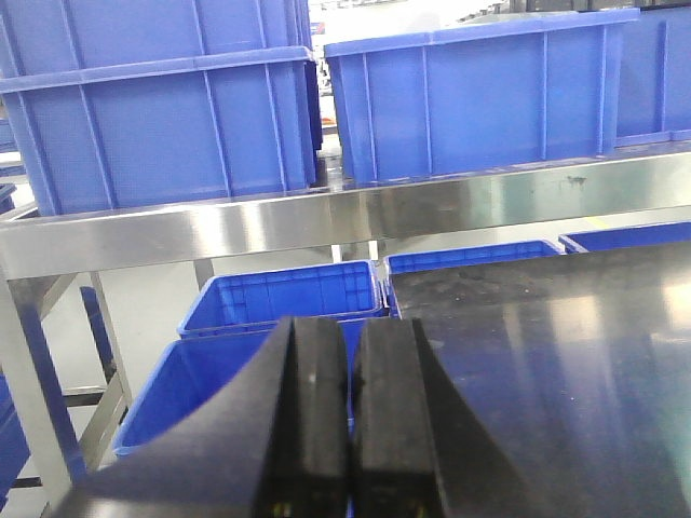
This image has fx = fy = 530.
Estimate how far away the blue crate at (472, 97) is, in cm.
60.9
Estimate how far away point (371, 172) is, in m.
0.636
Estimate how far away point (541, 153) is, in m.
0.637
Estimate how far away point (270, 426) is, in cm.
7.6
